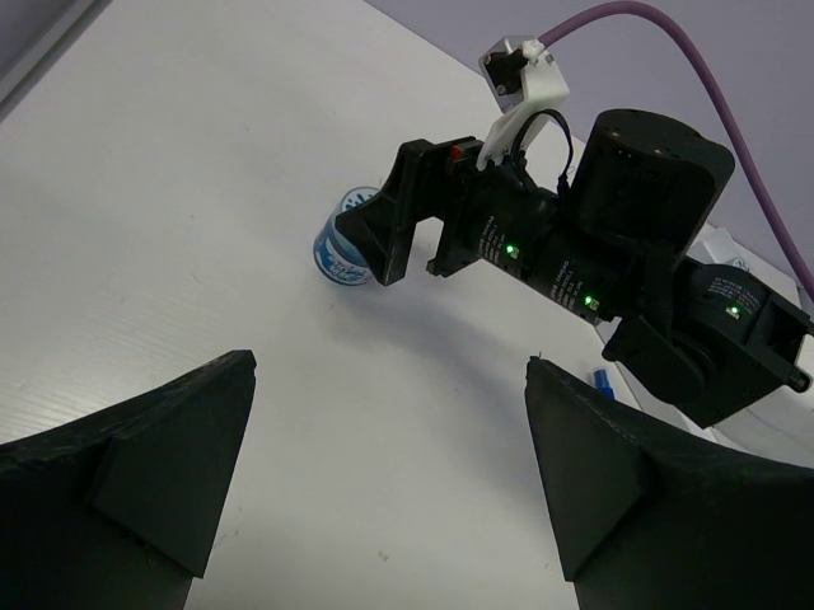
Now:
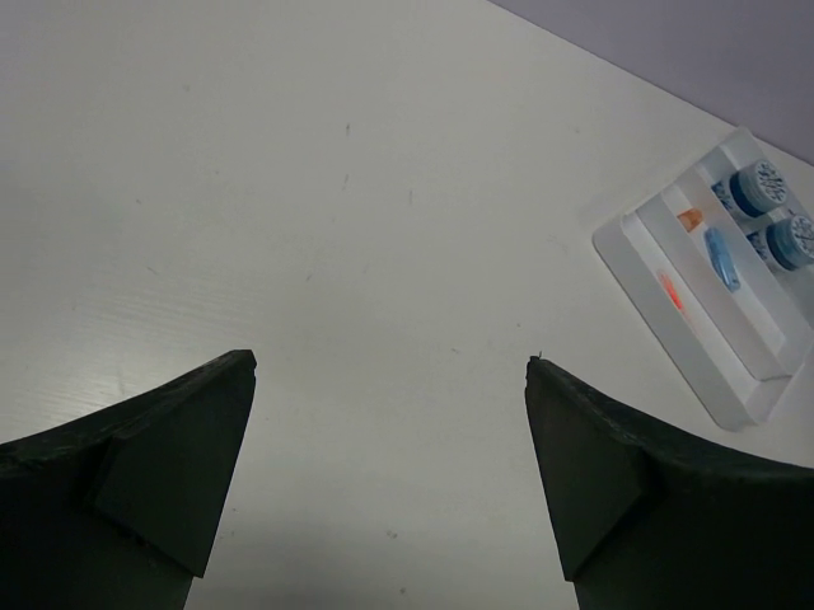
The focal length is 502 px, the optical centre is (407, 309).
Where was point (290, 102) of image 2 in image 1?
[334, 152]
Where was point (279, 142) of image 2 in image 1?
[320, 185]
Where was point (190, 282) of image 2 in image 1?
[228, 293]
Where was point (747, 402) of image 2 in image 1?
hidden
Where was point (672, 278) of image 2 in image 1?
hidden
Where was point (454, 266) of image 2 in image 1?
[462, 314]
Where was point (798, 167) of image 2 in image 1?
[769, 272]
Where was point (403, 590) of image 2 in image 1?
out of view
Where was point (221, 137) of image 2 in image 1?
[272, 173]
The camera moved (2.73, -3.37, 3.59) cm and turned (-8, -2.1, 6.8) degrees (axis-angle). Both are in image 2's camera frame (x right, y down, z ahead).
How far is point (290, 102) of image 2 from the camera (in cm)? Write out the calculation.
Same point in image 1: (334, 152)
Lens distortion: small
Without the rotation = (334, 152) rotated by (8, 2.1, -6.8) degrees = (326, 82)
Disparity in x = 326 − 290 = 36 px
Pixels from centre = 326 − 407 = -81 px
Depth = (focal length × move right − pixels from centre × move ahead) ÷ disparity = (502 × 2.73 − (-81) × 3.59) ÷ 36 = (1370.46 − (-290.79)) ÷ 36 = 1661.25 ÷ 36 = 46.1 cm
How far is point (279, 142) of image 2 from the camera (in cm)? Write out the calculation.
Same point in image 1: (320, 185)
Lens distortion: small
Without the rotation = (320, 185) rotated by (8, 2.1, -6.8) degrees = (317, 119)
Disparity in x = 317 − 279 = 38 px
Pixels from centre = 317 − 407 = -90 px
Depth = (focal length × move right − pixels from centre × move ahead) ÷ disparity = (502 × 2.73 − (-90) × 3.59) ÷ 38 = (1370.46 − (-323.1)) ÷ 38 = 1693.56 ÷ 38 = 44.6 cm
